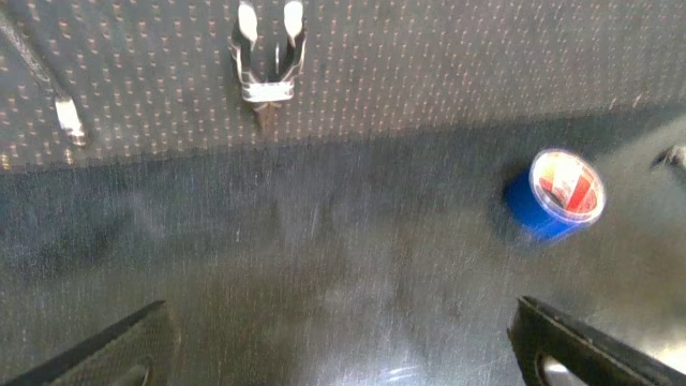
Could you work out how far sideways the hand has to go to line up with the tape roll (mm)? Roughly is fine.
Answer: 266 right
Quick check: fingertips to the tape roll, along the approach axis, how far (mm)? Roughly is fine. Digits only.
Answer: 315
